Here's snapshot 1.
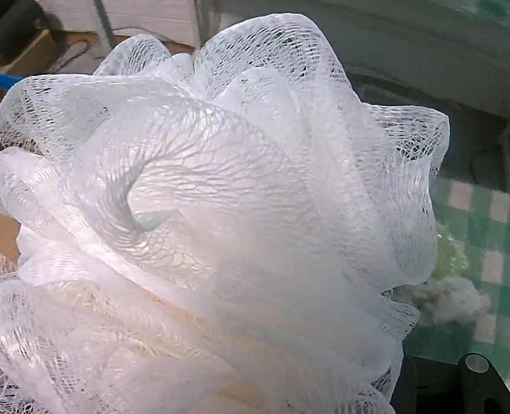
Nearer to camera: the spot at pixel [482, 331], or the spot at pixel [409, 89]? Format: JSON {"answer": "spot at pixel [482, 331]"}
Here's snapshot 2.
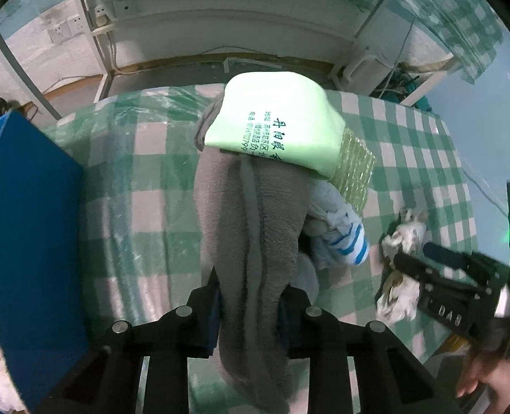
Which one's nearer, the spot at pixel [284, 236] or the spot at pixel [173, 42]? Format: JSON {"answer": "spot at pixel [284, 236]"}
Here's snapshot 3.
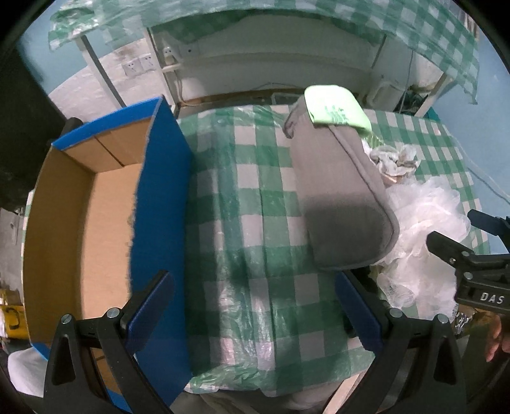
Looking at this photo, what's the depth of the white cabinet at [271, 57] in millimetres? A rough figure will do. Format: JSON {"answer_mm": 590}
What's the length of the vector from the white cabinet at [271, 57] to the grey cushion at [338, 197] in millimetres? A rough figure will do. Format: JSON {"answer_mm": 734}
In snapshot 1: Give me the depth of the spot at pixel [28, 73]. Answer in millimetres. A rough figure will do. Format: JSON {"answer_mm": 915}
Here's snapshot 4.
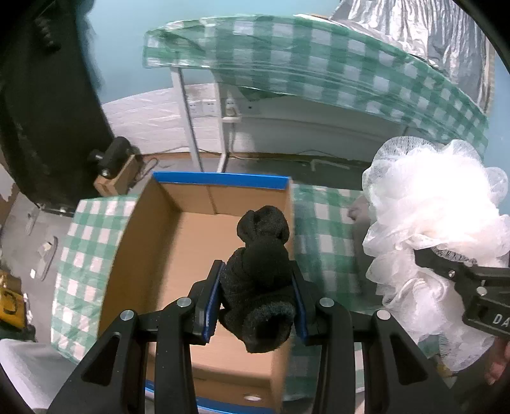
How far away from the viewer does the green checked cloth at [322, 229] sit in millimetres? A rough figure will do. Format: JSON {"answer_mm": 340}
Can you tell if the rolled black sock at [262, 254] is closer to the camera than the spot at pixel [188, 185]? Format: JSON {"answer": true}
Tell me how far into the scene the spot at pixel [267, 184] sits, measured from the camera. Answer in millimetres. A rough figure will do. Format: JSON {"answer_mm": 283}
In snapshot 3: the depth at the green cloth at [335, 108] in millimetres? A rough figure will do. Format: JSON {"answer_mm": 191}
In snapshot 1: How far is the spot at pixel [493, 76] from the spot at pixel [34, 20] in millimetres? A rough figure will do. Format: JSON {"answer_mm": 1305}
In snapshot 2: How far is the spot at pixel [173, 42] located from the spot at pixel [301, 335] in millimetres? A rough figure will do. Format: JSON {"answer_mm": 824}
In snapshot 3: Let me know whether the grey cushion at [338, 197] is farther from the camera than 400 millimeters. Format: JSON {"answer": false}
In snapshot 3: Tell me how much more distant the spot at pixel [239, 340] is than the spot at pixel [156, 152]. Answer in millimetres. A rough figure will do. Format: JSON {"answer_mm": 33}
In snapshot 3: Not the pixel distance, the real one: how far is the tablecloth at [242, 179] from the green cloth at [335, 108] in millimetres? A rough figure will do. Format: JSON {"answer_mm": 143}
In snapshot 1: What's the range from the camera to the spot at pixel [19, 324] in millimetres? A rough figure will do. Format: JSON {"answer_mm": 53}
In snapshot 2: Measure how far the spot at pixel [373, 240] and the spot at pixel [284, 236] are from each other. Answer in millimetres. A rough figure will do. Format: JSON {"answer_mm": 172}
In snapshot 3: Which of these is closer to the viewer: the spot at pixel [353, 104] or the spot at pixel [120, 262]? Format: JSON {"answer": "spot at pixel [353, 104]"}
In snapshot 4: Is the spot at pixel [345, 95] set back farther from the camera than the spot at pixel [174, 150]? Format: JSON {"answer": false}
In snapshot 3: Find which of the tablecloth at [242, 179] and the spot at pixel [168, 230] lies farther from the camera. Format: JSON {"answer": "tablecloth at [242, 179]"}
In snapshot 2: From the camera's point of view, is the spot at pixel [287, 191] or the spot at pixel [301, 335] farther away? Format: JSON {"answer": "spot at pixel [287, 191]"}
